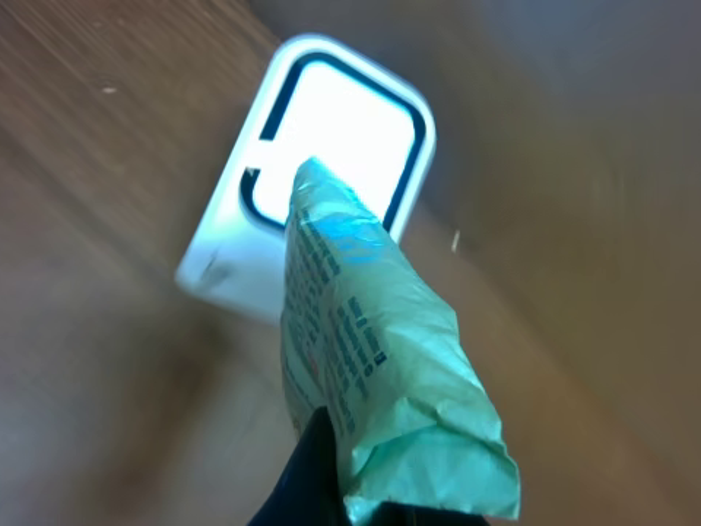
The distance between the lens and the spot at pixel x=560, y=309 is 33.0 centimeters.
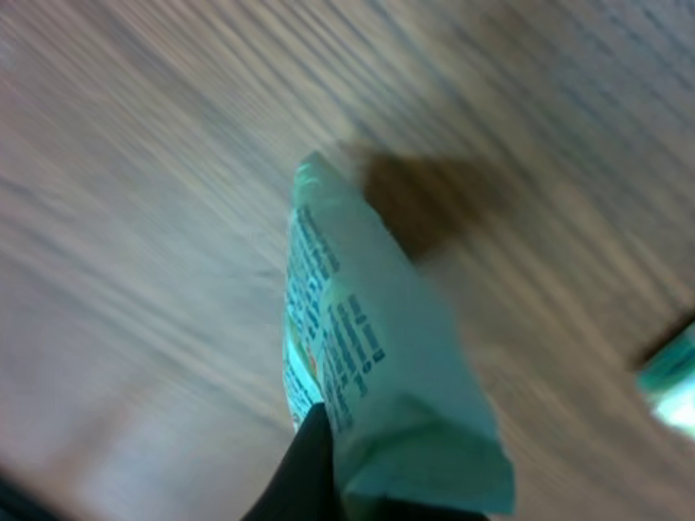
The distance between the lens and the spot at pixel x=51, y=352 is 26.0 centimeters.
